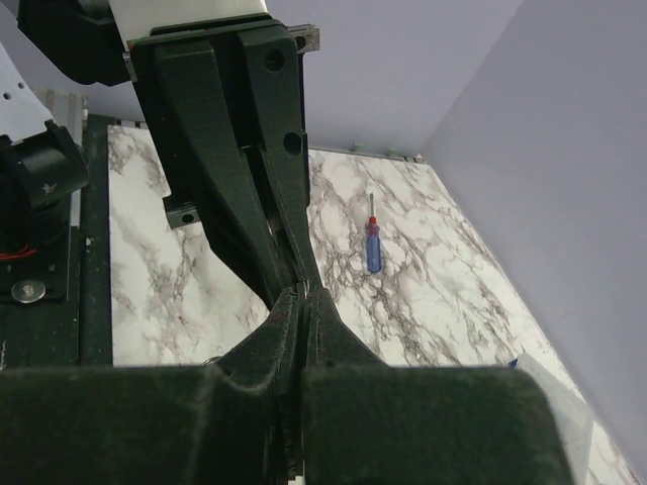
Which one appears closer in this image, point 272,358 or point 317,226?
point 272,358

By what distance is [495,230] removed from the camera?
833 mm

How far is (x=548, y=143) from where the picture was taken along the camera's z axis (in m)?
0.732

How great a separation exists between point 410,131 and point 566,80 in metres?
0.341

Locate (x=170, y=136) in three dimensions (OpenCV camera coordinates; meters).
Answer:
(-0.066, -0.046, 0.165)

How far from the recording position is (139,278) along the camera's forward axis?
1.601ft

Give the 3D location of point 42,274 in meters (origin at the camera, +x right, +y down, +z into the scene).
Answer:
(-0.318, 0.032, 0.439)

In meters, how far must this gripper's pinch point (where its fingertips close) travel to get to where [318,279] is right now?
0.017

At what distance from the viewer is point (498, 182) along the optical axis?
2.705ft

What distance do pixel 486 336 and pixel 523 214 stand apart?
0.269 m

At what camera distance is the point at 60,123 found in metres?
0.592

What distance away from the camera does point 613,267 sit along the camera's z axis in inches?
25.22

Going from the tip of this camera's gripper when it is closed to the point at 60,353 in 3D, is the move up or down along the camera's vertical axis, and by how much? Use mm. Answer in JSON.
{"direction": "down", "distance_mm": 92}

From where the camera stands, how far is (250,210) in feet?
0.517

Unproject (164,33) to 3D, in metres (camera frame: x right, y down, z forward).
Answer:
(-0.061, -0.080, 0.148)

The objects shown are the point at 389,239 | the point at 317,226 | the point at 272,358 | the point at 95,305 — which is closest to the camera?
the point at 272,358

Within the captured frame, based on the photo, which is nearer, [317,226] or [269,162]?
[269,162]

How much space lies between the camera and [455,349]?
619mm

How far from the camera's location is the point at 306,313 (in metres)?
0.113

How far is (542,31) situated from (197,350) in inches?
32.08

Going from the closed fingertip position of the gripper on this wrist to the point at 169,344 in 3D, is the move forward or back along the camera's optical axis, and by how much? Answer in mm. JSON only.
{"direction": "forward", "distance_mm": 302}

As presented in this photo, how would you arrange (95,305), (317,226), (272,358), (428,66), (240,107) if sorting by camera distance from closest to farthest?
(272,358) < (240,107) < (95,305) < (317,226) < (428,66)

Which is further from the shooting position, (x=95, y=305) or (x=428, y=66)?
(x=428, y=66)

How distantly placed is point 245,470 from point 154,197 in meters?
0.587

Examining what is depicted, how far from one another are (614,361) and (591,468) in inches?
6.78

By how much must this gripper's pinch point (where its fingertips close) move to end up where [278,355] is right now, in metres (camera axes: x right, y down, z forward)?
(-0.004, 0.003, -0.067)

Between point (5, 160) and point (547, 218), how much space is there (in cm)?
80.0
